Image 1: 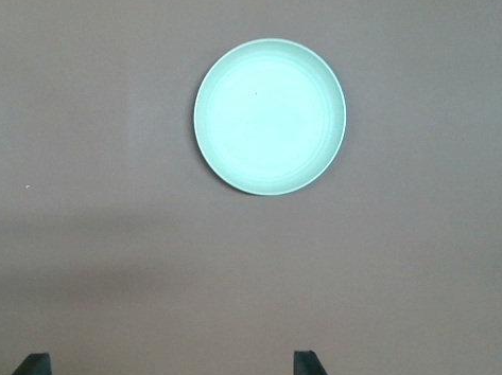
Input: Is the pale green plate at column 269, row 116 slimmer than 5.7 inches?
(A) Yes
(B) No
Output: B
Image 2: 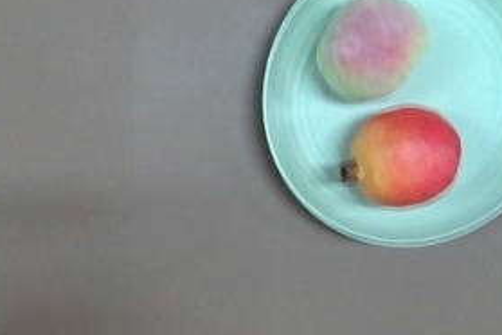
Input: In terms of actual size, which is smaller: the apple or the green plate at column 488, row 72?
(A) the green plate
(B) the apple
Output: B
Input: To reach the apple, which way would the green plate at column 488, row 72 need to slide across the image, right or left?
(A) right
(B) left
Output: B
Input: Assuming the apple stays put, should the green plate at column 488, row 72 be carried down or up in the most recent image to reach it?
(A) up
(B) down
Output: B
